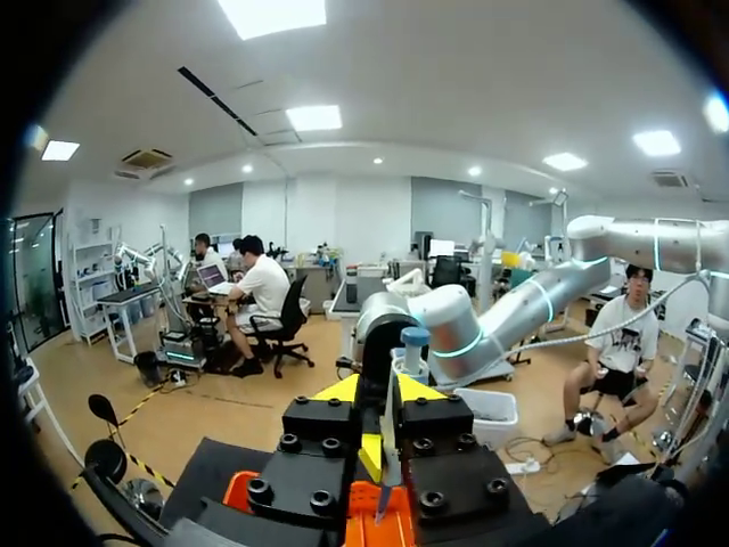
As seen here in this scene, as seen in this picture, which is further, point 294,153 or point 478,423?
point 294,153

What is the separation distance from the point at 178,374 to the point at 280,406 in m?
1.127

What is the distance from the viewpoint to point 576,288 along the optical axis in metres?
0.387

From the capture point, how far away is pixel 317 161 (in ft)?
12.133

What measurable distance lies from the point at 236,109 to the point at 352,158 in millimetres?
2254

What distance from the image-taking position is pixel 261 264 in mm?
1904

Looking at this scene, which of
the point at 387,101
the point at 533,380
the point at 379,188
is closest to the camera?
the point at 533,380

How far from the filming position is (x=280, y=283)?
197.8 centimetres

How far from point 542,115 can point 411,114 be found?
1.499 meters

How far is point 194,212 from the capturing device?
4.455m

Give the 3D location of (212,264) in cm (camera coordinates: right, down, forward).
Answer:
(-167.2, -19.9, 207.2)

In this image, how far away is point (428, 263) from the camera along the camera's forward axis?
4628mm

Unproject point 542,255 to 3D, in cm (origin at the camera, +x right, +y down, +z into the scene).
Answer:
(380.5, -64.9, 453.3)

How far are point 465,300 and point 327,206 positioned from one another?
4.609m

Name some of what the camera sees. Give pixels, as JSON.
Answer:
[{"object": "pipette", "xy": [412, 343]}]

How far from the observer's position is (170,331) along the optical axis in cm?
184.3

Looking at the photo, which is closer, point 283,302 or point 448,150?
point 283,302

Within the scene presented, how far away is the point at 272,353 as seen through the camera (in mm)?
2338
